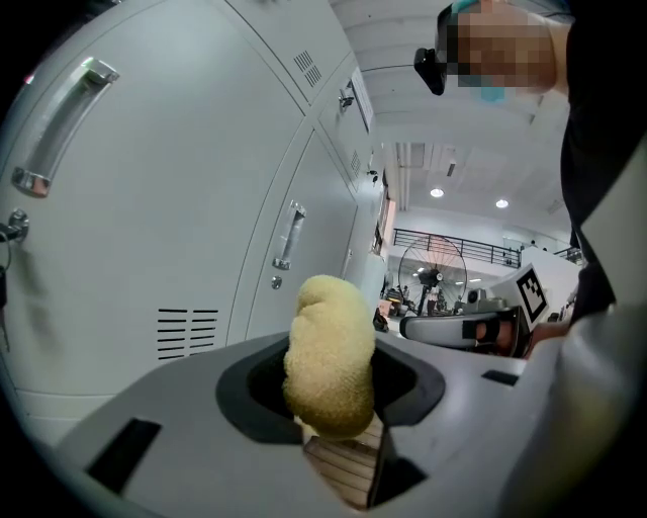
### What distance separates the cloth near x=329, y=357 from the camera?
2.8 inches.

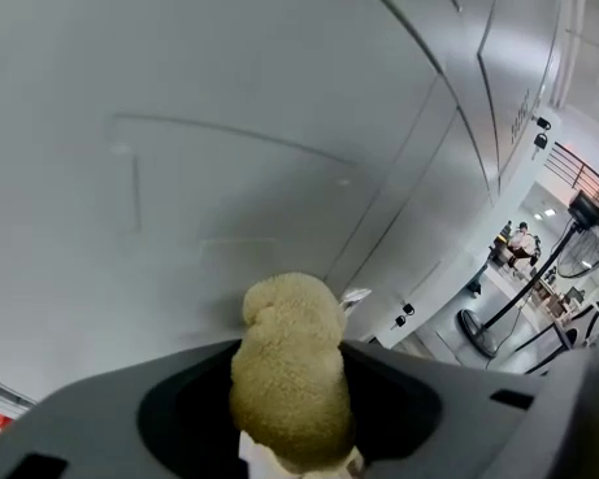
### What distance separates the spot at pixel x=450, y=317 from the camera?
43.4 inches.

